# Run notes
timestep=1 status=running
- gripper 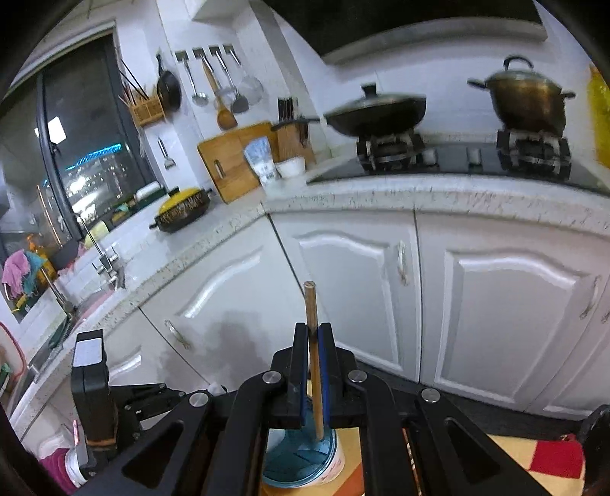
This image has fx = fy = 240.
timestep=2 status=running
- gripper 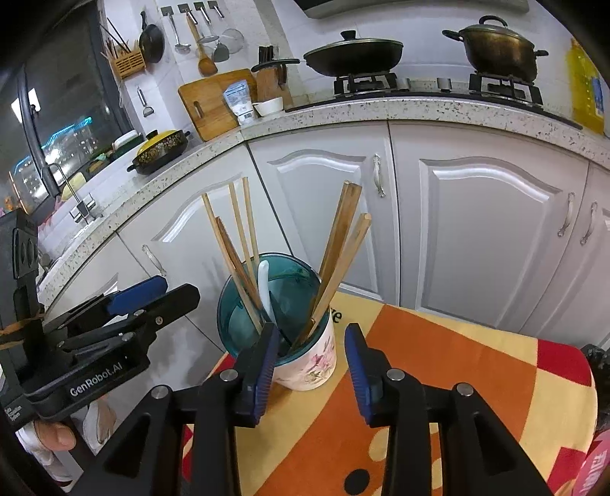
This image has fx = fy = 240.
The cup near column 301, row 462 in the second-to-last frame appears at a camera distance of 21.8 centimetres.
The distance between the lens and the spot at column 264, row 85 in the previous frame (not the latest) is 85.1 centimetres.
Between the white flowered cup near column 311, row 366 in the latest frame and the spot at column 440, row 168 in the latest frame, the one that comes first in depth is the white flowered cup near column 311, row 366 in the latest frame.
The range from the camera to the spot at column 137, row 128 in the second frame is 75.2 centimetres.
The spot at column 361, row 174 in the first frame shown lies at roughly 51.3 centimetres from the camera.
